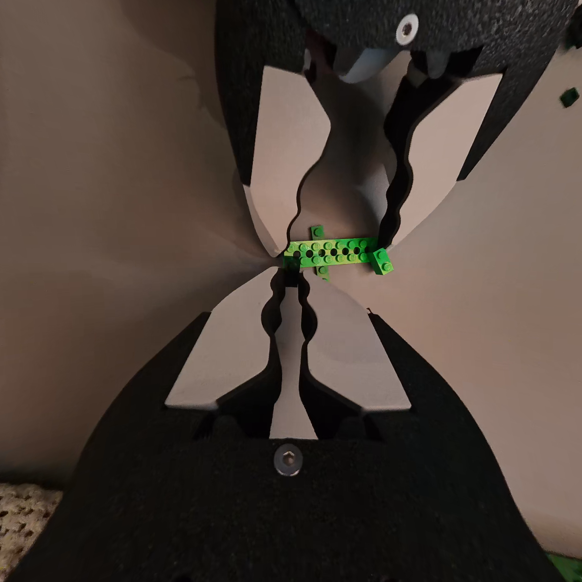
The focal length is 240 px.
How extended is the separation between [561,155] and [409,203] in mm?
147

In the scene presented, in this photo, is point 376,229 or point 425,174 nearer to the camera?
point 425,174

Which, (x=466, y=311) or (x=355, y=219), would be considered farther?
(x=466, y=311)

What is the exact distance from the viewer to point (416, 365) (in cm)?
7.5

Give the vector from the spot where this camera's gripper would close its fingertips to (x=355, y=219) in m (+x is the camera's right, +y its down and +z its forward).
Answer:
(0.042, -0.037, 0.016)

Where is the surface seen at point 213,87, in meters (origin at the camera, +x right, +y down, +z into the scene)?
(-0.044, -0.114, 0.137)

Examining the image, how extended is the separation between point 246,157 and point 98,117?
0.105m

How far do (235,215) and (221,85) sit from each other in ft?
0.255

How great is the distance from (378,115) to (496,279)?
0.467 feet

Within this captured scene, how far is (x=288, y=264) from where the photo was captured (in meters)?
0.137

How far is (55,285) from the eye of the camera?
14.5 cm

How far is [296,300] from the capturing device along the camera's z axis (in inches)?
6.48

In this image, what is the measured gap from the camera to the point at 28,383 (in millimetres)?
153

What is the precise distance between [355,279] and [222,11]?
0.136 metres

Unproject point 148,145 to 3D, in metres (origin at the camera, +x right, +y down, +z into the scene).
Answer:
(-0.080, -0.082, 0.138)

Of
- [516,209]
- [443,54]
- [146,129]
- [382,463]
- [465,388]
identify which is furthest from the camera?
[465,388]

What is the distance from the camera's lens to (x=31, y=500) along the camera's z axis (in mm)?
149

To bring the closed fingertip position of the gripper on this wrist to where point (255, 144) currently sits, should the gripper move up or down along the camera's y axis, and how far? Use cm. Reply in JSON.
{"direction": "up", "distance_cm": 4.5}

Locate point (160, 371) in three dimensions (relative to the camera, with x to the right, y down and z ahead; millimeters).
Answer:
(-38, 24, 71)

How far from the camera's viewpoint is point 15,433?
0.157 m

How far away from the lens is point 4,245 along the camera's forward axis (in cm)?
13.8

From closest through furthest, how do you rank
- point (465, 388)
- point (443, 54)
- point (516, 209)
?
point (443, 54), point (516, 209), point (465, 388)

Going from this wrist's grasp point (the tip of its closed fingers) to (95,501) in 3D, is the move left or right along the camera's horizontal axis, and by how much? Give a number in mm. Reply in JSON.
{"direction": "left", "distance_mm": 37}

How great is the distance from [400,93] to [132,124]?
14.0 cm

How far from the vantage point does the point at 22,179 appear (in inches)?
5.26

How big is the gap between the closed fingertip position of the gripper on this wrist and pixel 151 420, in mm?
99

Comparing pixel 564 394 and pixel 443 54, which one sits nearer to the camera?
pixel 443 54
